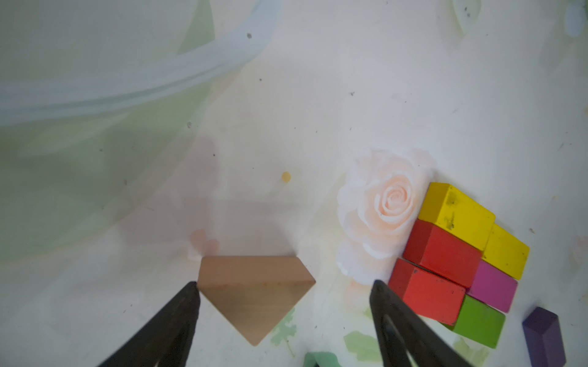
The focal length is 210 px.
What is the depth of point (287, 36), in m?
0.124
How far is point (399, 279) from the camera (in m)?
0.151
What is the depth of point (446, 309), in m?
0.157
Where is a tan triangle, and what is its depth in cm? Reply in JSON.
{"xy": [254, 295], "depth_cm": 9.7}
